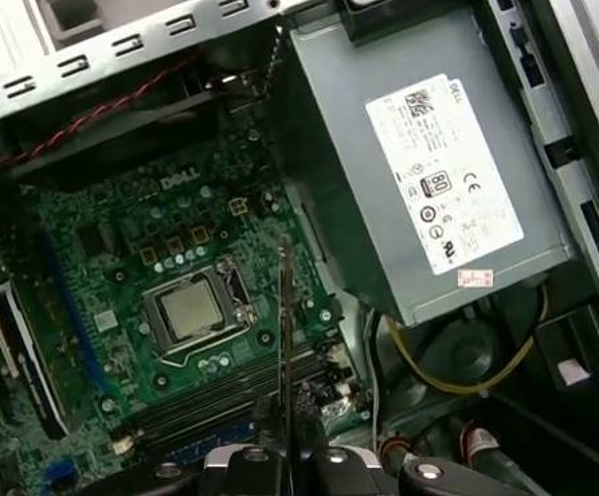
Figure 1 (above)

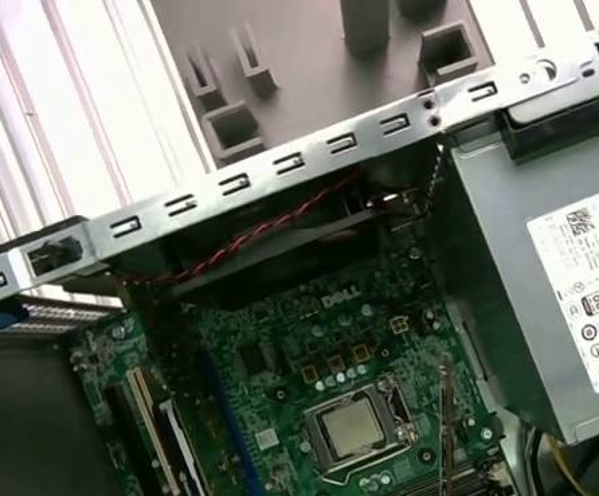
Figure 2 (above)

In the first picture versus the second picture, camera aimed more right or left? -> right
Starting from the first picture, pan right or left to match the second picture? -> left
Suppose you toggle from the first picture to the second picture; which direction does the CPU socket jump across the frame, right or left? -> right
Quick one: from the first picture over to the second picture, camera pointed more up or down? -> up
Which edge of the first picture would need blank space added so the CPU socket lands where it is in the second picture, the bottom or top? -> top
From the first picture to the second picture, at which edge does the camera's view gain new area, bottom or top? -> top
